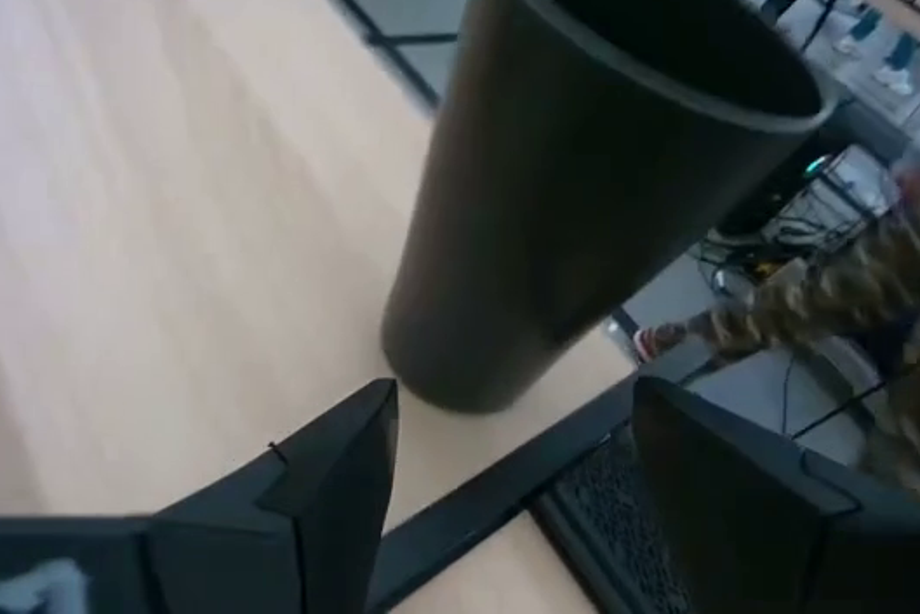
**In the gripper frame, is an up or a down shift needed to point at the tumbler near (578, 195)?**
up

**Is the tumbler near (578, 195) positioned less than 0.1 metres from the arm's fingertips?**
yes

